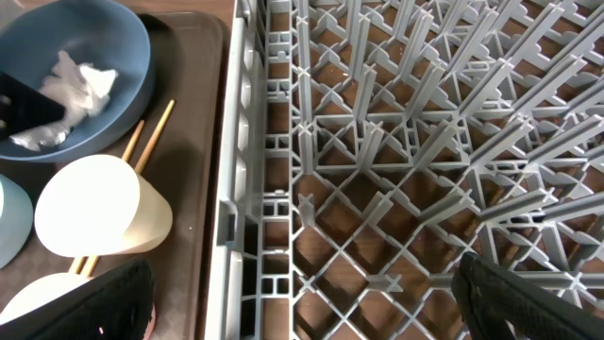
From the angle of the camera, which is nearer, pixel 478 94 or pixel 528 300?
pixel 528 300

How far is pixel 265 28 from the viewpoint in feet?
1.166

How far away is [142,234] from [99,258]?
0.085 m

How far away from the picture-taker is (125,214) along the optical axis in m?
0.214

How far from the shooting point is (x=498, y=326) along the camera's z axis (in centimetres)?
8.1

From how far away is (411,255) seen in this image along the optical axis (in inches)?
10.57

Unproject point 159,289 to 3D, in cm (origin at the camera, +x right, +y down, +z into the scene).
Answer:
(-12.5, 10.8, 27.2)

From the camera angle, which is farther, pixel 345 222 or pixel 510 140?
pixel 345 222

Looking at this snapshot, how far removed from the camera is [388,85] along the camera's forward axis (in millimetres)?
326

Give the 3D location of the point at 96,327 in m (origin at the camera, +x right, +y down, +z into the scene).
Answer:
(-0.047, 0.037, 0.071)

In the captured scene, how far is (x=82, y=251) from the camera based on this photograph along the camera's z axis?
0.684ft

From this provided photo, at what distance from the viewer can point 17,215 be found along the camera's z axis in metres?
0.280

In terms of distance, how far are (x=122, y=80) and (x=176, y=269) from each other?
8.88 inches

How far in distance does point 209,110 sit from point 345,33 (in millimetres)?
179

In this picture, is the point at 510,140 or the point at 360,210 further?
the point at 360,210

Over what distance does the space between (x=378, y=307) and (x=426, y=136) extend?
0.167 metres

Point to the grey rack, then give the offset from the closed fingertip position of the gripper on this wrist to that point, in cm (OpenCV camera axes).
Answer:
[378,142], offset (6.3, -5.6, 14.5)

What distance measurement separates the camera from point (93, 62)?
1.187ft
